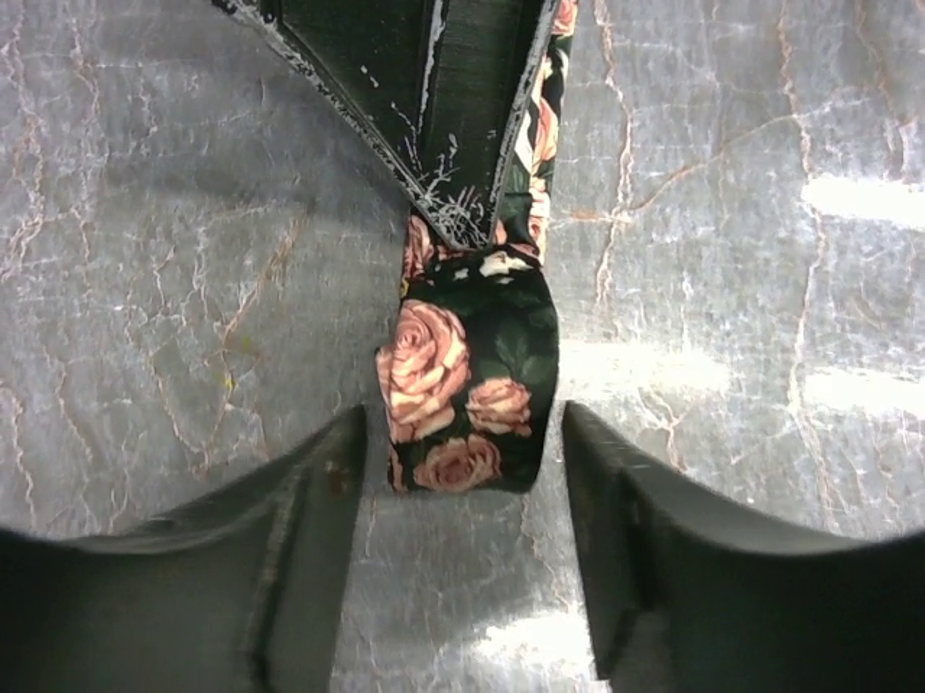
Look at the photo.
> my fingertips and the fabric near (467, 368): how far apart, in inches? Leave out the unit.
0.7
